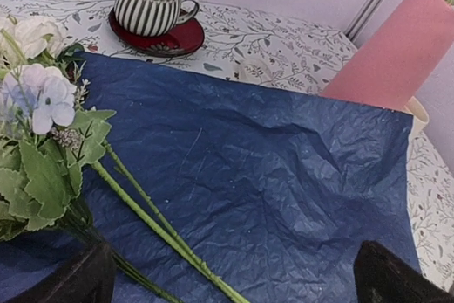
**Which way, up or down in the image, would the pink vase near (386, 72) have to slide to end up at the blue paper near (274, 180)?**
down

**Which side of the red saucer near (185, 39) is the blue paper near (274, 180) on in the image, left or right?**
right

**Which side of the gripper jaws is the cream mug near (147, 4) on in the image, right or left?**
left

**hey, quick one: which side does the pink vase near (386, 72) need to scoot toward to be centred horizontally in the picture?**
left

